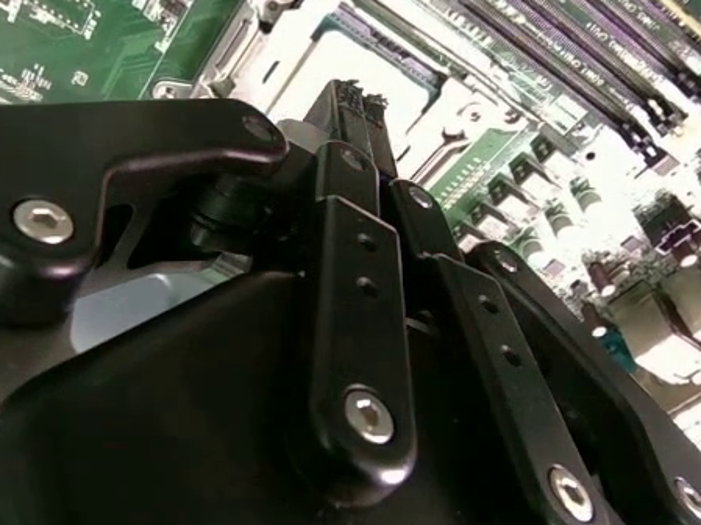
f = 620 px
Query: Depth comparison between the surface at <622, 224> and the surface at <384, 28>: which is farther?
Result: the surface at <622, 224>
Query: Depth check: which is nearer the camera, the surface at <495, 86> or the surface at <686, 472>?
Result: the surface at <686, 472>
Query: Calculate the distance from the surface at <622, 61> to the surface at <495, 86>. (Unit: cm) A rough figure will do. Spell it out.
Result: four centimetres
Query: In three-dimensional space, how far apart are the surface at <622, 224> and the surface at <592, 516> in cm? A rough figure will do. Spell it out.
Result: eighteen centimetres
Query: Please identify which of the surface at <592, 516> and the surface at <622, 61> is nearest the camera.
Result: the surface at <592, 516>
Query: Are the camera and the surface at <689, 210> separated by more than 10 centimetres? Return a boolean.
Result: true
Query: How far are the surface at <689, 210> and the surface at <384, 28> from each other in cm? A rough figure will do. Spell it out.
Result: thirteen centimetres
